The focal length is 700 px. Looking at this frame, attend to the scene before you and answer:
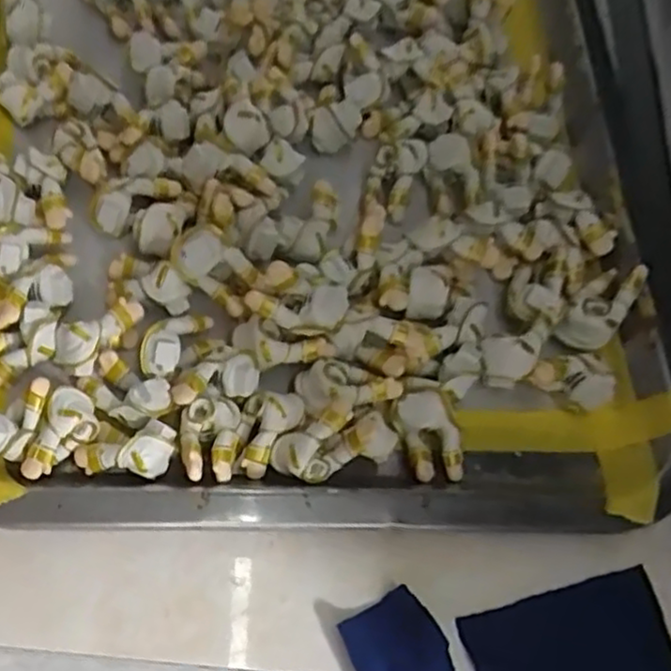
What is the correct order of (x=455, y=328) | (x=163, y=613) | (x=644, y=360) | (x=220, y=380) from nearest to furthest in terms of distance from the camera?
(x=163, y=613), (x=220, y=380), (x=455, y=328), (x=644, y=360)

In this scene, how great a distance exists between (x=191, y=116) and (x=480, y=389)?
0.15m

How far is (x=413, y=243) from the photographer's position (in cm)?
28.0

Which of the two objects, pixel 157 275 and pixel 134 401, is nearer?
pixel 134 401

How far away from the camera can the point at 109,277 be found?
0.828 feet

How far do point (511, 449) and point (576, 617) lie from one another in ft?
0.20

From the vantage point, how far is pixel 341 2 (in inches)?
13.31

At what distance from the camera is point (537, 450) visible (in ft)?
0.89

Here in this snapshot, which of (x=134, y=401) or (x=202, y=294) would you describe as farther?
(x=202, y=294)

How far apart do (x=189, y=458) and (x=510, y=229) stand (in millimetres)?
148

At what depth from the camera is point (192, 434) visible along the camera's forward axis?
22.2 centimetres

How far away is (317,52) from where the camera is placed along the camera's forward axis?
0.32 metres

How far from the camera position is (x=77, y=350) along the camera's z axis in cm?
22.3

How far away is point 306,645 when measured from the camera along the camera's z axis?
210 millimetres

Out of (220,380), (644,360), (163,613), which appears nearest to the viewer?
(163,613)

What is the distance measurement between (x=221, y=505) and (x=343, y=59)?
19.7 centimetres

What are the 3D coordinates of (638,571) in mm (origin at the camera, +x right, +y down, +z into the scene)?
(99, 81, 254)

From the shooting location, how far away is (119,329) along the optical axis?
23.2cm

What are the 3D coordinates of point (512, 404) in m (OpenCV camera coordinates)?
(0.060, 0.027, 0.275)

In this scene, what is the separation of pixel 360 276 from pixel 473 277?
4.7 centimetres

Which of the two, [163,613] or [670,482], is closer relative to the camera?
[163,613]

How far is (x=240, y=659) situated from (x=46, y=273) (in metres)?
0.14

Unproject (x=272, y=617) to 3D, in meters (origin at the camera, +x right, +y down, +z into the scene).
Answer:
(-0.019, 0.089, 0.212)
